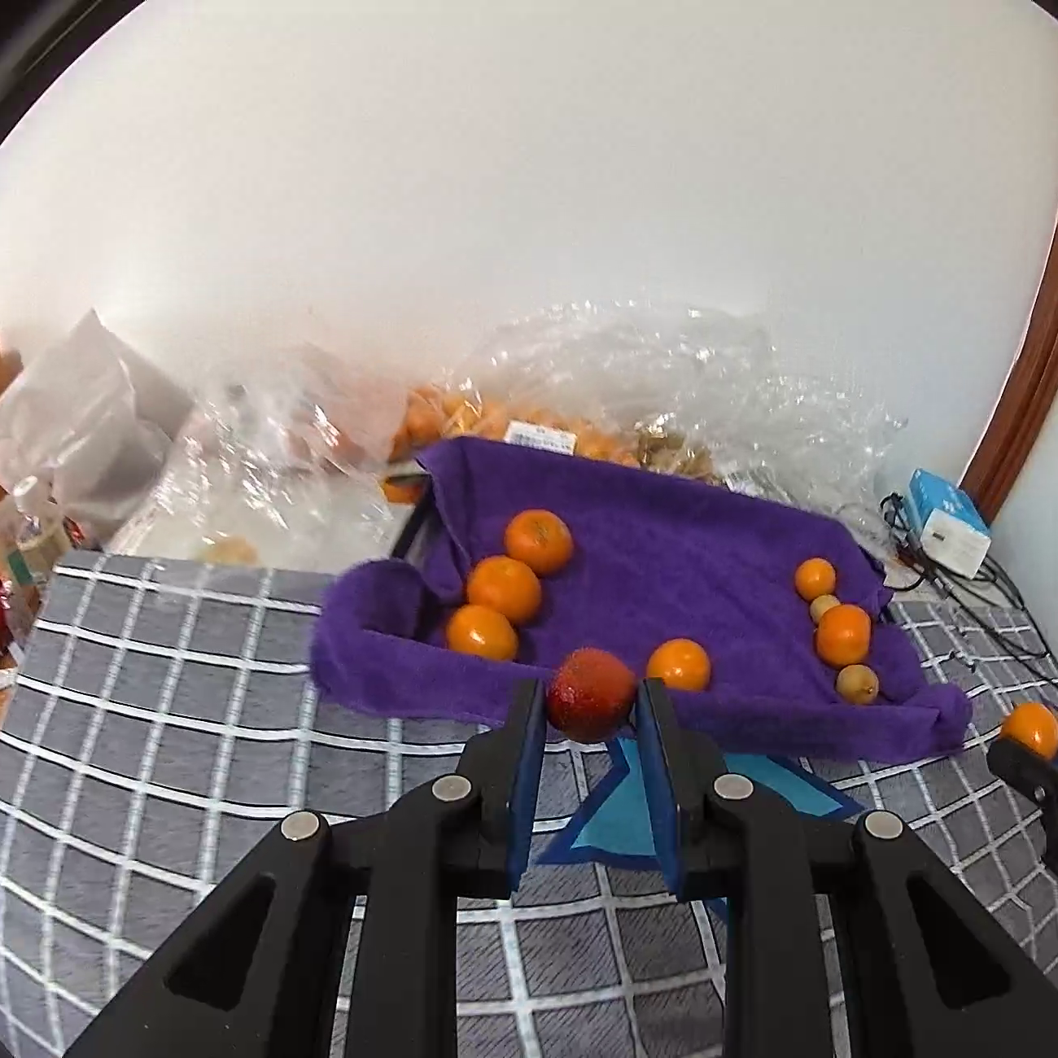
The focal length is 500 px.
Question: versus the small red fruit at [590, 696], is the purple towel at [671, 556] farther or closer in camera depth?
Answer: Farther

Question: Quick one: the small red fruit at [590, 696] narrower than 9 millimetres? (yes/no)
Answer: No

